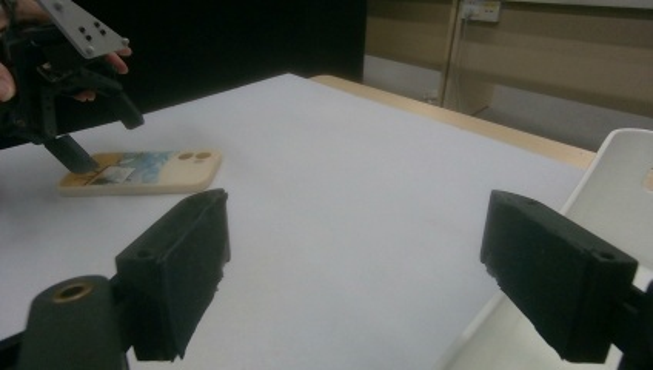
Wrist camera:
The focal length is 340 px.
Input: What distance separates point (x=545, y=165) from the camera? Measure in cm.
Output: 38.1 cm
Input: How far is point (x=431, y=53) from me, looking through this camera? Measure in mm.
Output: 1762 mm
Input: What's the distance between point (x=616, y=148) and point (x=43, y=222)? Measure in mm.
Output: 492 mm
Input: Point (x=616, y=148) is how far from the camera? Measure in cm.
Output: 23.7 cm
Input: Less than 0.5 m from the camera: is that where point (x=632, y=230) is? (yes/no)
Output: yes
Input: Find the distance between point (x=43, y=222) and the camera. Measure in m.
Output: 0.322 m
